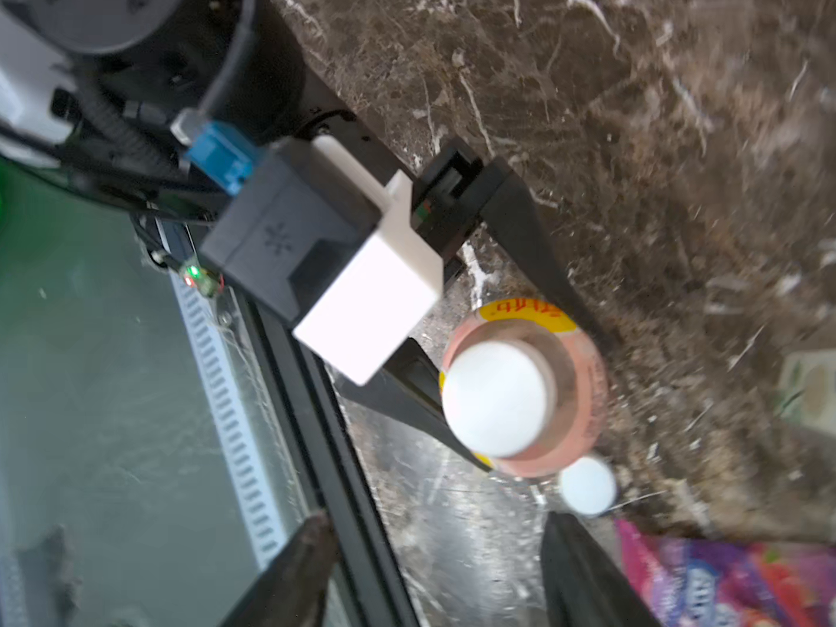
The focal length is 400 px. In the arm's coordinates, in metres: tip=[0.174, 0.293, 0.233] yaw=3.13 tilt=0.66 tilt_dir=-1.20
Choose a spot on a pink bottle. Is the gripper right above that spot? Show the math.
Pink bottle: pixel (522, 362)
Where the gripper would land: (523, 423)
Offset right in the picture ≈ 0.019 m
Offset up in the picture ≈ 0.039 m
Picture right, in the arm's axes = (cos(yaw), sin(yaw)) = (cos(3.13), sin(3.13)) = (-1.000, 0.012)
Picture up, in the arm's axes = (-sin(yaw), cos(yaw)) = (-0.012, -1.000)
Move = offset right × picture right + offset up × picture up = 0.019 × (-1.000, 0.012) + 0.039 × (-0.012, -1.000) = (-0.019, -0.039) m
New position = tip + move = (0.174, 0.293) + (-0.019, -0.039) = (0.155, 0.254) m
Distance to move = √((-0.019)² + (-0.039)²) = 0.043 m
Lined up (within 0.02 m)? 0.043 ≥ 0.02, so no
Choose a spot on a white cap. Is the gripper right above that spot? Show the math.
White cap: pixel (498, 391)
Where the gripper would land: (523, 423)
Offset right in the picture ≈ 0.013 m (measured in the arm's xy plane; from this camera angle, the point appears left of the landing spot)
Offset up in the picture ≈ 0.032 m
Picture right, in the arm's axes = (cos(yaw), sin(yaw)) = (cos(3.13), sin(3.13)) = (-1.000, 0.012)
Picture up, in the arm's axes = (-sin(yaw), cos(yaw)) = (-0.012, -1.000)
Move = offset right × picture right + offset up × picture up = 0.013 × (-1.000, 0.012) + 0.032 × (-0.012, -1.000) = (-0.013, -0.032) m
New position = tip + move = (0.174, 0.293) + (-0.013, -0.032) = (0.161, 0.261) m
Distance to move = √((-0.013)² + (-0.032)²) = 0.035 m
Lined up (within 0.02 m)? 0.035 ≥ 0.02, so no
